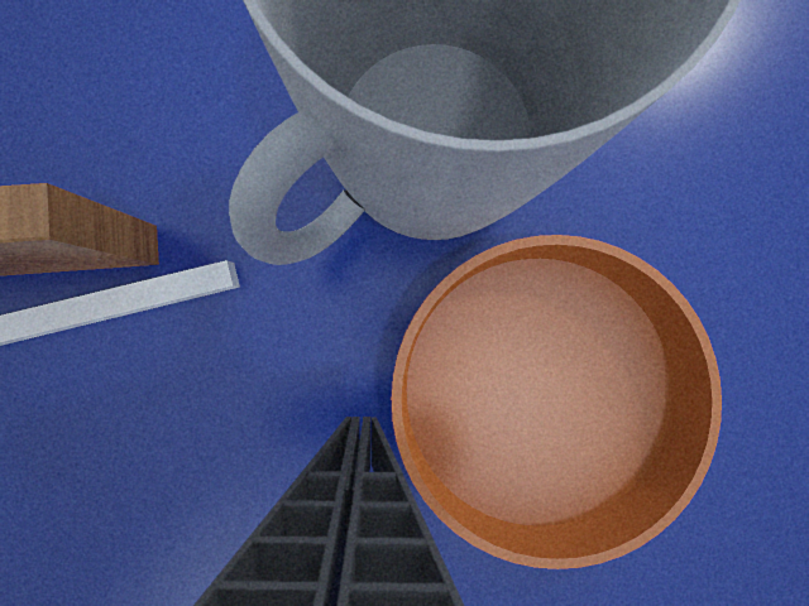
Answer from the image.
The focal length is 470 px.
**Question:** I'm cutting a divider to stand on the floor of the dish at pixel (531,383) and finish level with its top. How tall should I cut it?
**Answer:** 2 centimeters

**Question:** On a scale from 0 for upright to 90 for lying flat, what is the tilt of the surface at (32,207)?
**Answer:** 90°

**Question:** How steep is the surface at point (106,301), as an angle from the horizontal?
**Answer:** 0°

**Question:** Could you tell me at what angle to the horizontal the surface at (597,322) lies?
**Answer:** 0°

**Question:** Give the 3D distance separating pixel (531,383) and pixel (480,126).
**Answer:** 11 centimeters

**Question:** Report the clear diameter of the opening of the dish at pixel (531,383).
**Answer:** 11 centimeters

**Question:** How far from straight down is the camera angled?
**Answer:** 2°

